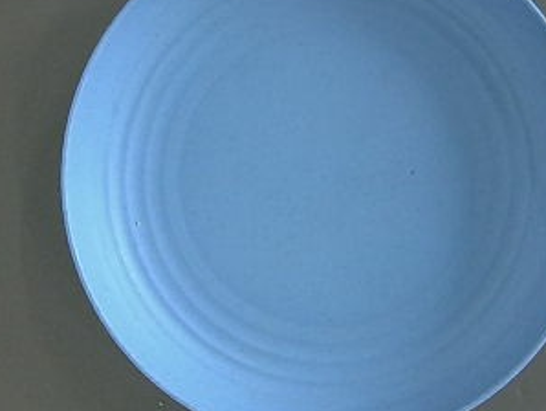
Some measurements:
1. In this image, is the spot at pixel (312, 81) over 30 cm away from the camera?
Yes
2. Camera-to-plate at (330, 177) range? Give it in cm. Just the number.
38.1
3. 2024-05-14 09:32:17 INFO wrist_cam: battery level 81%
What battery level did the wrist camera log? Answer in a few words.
81%
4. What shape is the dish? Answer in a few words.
Round, with a circular rim
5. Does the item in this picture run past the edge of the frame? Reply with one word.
Yes
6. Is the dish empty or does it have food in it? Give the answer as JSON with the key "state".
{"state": "empty"}
